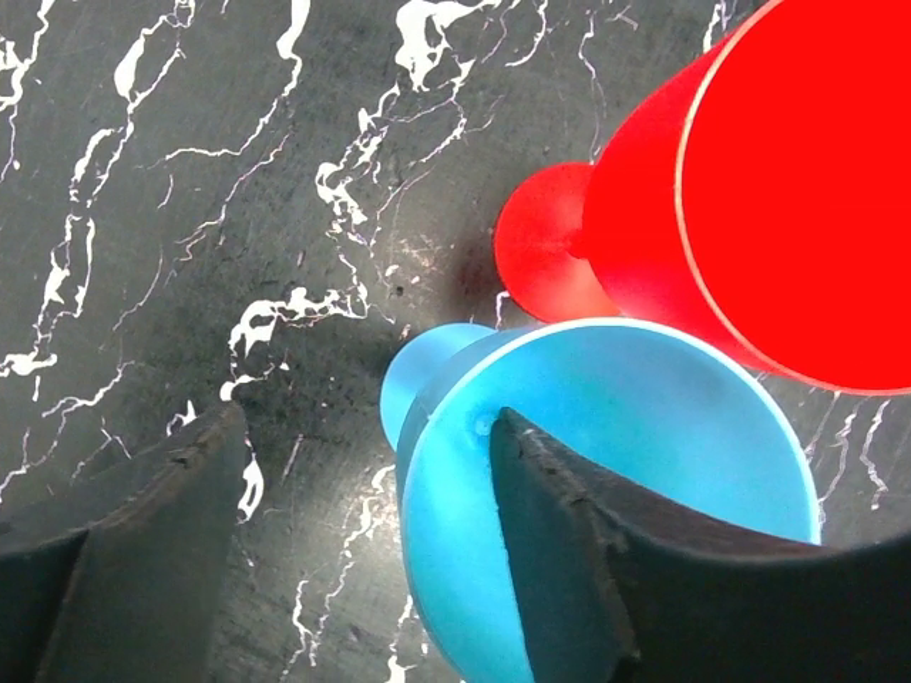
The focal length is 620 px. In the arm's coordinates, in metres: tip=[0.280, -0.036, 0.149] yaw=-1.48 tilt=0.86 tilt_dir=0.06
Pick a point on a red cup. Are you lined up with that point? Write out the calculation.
Red cup: at (782, 235)
Going straight down, the gripper lands at: (356, 380)
Offset right in the picture ≈ 0.121 m
Offset up in the picture ≈ 0.050 m
Picture right, in the arm's axes = (cos(yaw), sin(yaw)) = (cos(-1.48), sin(-1.48)) = (0.091, -0.996)
Picture up, in the arm's axes = (-sin(yaw), cos(yaw)) = (0.996, 0.091)
Move = offset right × picture right + offset up × picture up = 0.121 × (0.091, -0.996) + 0.050 × (0.996, 0.091) = (0.061, -0.116) m
Target = tip + move = (0.280, -0.036) + (0.061, -0.116) = (0.341, -0.152) m
Length of the move = √(0.061² + (-0.116)²) = 0.131 m
Lined up (within 0.02 m)? 0.131 ≥ 0.02, so no
